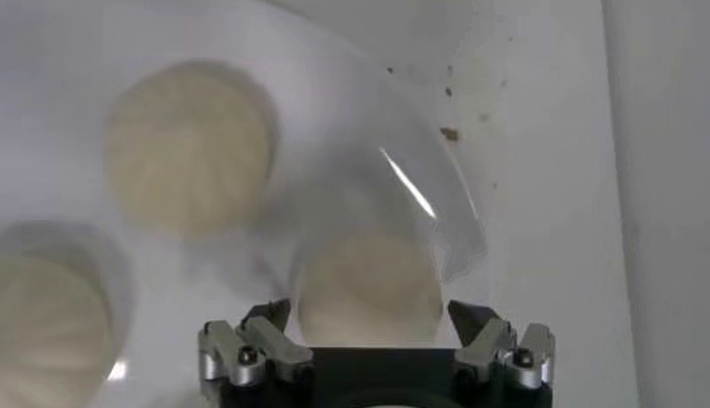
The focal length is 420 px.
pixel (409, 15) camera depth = 28.0 cm.
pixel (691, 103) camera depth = 34.7 cm.
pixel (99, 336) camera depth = 19.8 cm.
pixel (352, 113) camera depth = 24.6 cm.
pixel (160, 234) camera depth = 21.2 cm.
